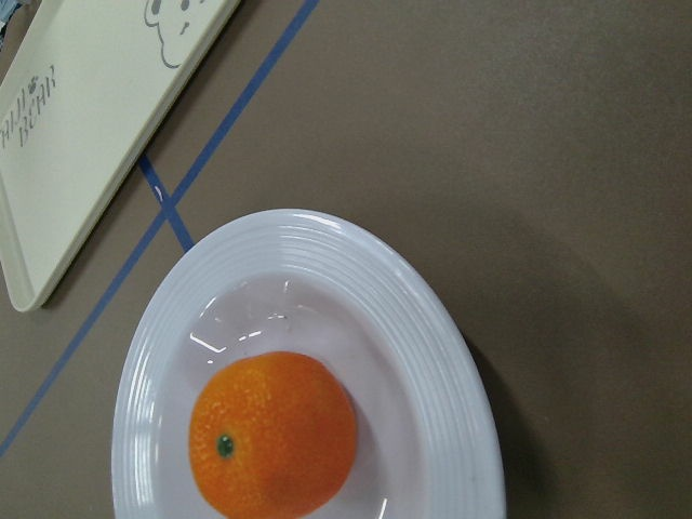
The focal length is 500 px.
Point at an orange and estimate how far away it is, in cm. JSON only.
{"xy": [273, 424], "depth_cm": 18.9}
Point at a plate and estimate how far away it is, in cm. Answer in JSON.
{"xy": [294, 280], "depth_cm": 22.9}
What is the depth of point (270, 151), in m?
0.29
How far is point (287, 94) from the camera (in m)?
0.29
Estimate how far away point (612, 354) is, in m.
0.18
